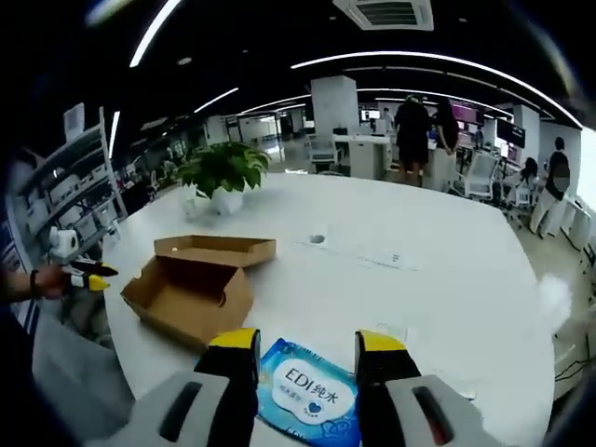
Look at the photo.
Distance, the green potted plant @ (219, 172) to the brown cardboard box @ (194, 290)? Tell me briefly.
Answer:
Just about 430 millimeters.
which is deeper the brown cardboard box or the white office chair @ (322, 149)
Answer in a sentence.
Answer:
The white office chair lies farther out.
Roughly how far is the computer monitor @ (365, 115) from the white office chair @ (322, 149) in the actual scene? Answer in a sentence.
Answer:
I'd say 3144 millimeters.
